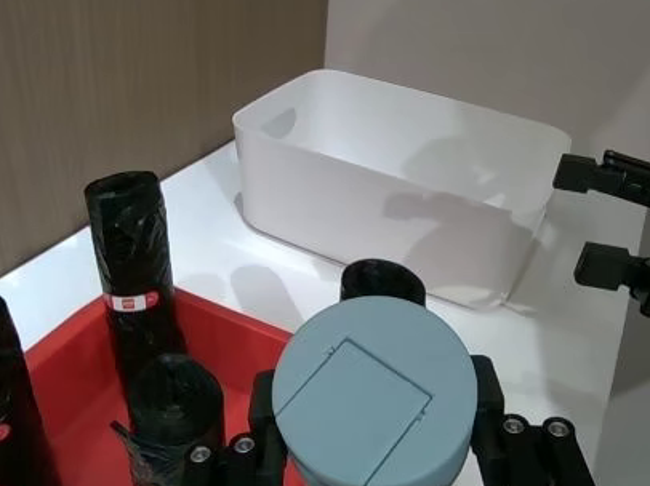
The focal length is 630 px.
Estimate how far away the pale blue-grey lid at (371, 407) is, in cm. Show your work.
Real span ≈ 5.1 cm
Edges: (272, 407), (476, 407)
Apparent span = 476 - 272 = 204 px
Depth = focal length · real span / apparent span = 630 · 5.1 / 204 = 15.8 cm
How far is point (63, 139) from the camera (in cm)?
56.5
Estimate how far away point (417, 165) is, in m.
0.718
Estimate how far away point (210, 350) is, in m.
0.446
